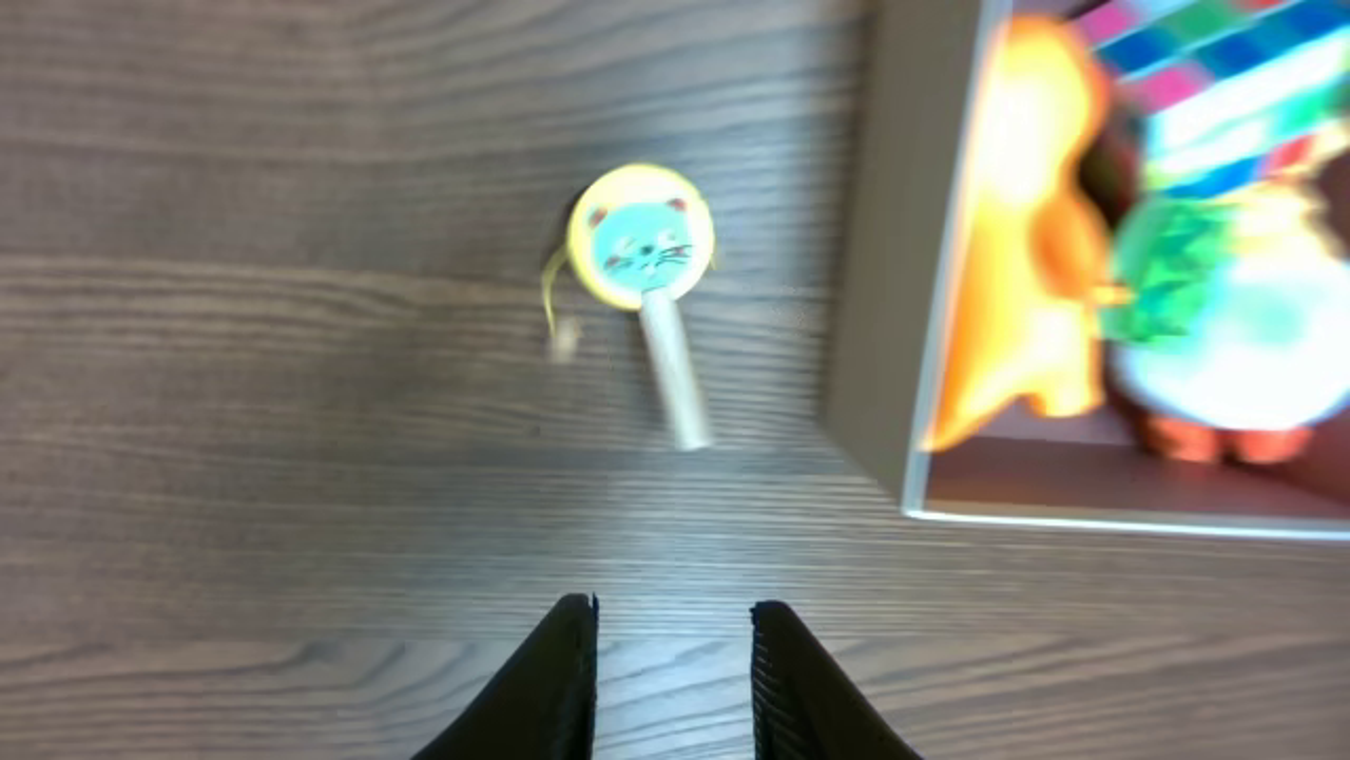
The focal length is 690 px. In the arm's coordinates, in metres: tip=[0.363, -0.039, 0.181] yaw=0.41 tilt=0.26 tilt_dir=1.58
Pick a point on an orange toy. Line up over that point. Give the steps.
Orange toy: pixel (1034, 283)
Where the gripper would land: (627, 364)
Offset right in the image ≈ 0.132 m
Offset up in the image ≈ 0.040 m
Image right, in the arm's axes = (cos(yaw), sin(yaw)) = (cos(0.41), sin(0.41)) = (0.917, 0.399)
Image up, in the arm's axes = (-sin(yaw), cos(yaw)) = (-0.399, 0.917)
Move = offset right × image right + offset up × image up = 0.132 × (0.917, 0.399) + 0.040 × (-0.399, 0.917) = (0.105, 0.089) m
Goal = tip + move = (0.363, -0.039) + (0.105, 0.089) = (0.468, 0.050) m
Distance to move = √(0.105² + 0.089²) = 0.138 m
Lined up to begin with (within 0.02 m)? 0.138 ≥ 0.02, so no
